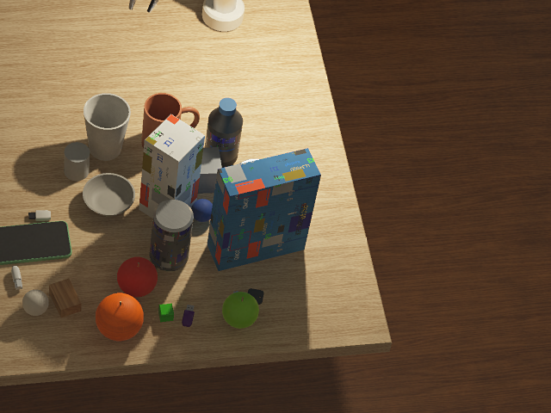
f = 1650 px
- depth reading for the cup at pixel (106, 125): 2.91m
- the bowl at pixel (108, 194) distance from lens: 2.85m
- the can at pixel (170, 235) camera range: 2.68m
